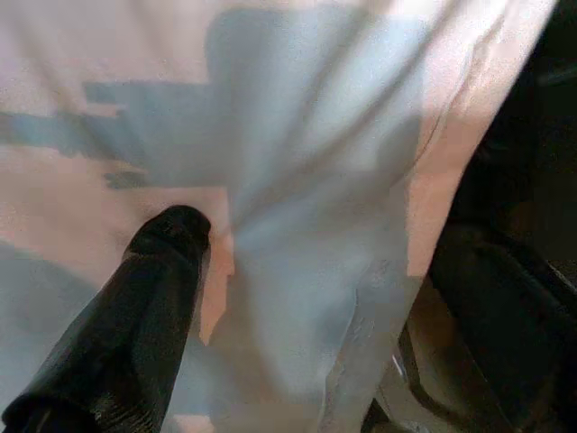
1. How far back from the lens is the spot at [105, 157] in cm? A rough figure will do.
Approximately 9 centimeters
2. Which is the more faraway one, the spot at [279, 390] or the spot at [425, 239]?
The spot at [279, 390]
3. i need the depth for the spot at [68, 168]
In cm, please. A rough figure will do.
Approximately 9 centimeters
